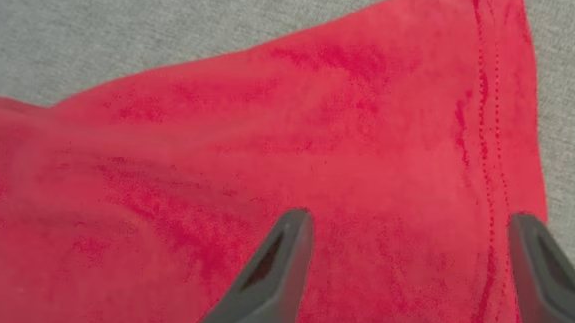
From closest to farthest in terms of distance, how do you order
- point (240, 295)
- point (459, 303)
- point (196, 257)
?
point (240, 295)
point (459, 303)
point (196, 257)

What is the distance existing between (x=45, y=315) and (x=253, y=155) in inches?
3.02

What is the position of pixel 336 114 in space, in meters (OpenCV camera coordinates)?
(0.016, -0.015, 0.159)

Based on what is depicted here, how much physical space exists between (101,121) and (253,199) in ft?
0.201

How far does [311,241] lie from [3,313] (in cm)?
11.0

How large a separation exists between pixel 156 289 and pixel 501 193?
0.106 meters

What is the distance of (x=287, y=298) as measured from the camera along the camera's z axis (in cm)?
8.9

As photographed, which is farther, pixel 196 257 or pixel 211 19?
pixel 211 19

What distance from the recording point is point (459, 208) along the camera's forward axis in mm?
138

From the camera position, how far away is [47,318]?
15.8 centimetres

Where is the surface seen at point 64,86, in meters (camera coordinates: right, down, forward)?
(-0.081, -0.028, 0.202)

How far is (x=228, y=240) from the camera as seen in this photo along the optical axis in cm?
15.2

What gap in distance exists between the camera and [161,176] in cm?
16.1

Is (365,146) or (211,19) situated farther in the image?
(211,19)

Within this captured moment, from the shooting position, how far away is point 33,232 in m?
0.169

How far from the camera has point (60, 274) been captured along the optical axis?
0.162 metres

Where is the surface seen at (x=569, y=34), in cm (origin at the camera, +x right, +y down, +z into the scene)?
(9.8, -4.5, 15.7)

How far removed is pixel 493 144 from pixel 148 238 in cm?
10.9

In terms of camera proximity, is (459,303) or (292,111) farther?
(292,111)

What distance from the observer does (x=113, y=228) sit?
0.162 metres

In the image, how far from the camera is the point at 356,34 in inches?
6.50

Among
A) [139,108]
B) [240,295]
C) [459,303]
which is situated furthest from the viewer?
[139,108]

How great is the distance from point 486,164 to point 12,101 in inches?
6.50
